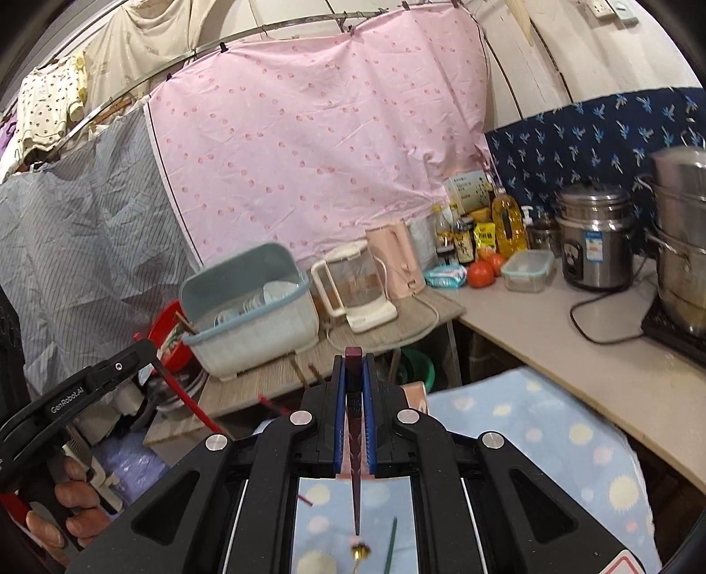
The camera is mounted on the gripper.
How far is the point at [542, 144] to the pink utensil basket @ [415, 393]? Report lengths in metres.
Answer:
0.976
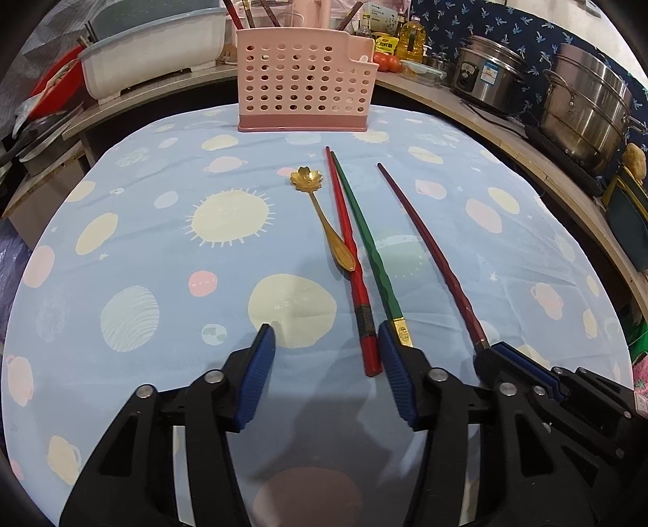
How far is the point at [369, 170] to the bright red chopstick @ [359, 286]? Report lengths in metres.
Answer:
0.145
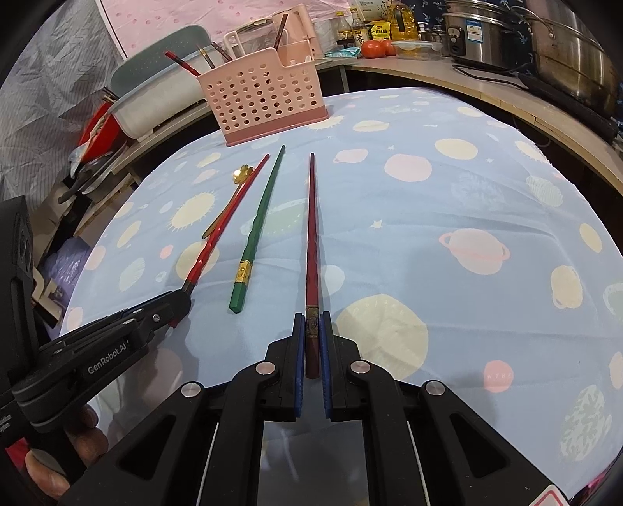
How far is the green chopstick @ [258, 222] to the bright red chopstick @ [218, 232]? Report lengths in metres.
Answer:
0.042
